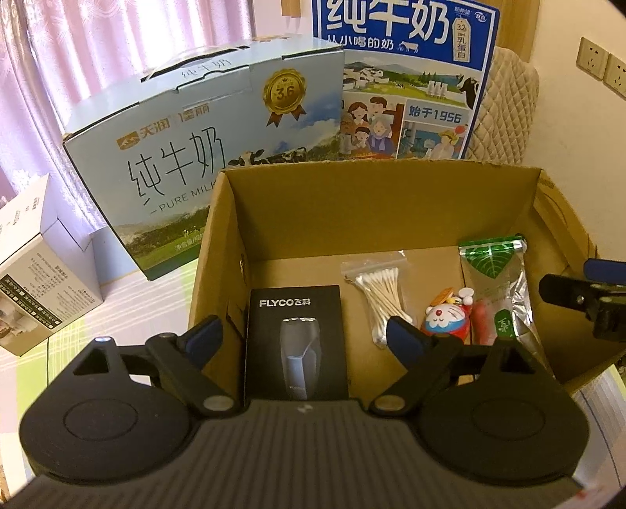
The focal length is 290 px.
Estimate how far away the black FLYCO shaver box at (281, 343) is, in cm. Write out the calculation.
True size ≈ 7.8 cm
Edge pixels: (246, 345), (344, 342)
Size in the image = √((344 - 246)² + (345 - 342)²) = 98 px
Distance from the camera = focal length · true size / size in the image = 290 · 7.8 / 98 = 23.1 cm
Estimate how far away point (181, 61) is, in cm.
23.9
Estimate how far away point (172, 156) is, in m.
0.23
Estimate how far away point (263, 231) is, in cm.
28.8
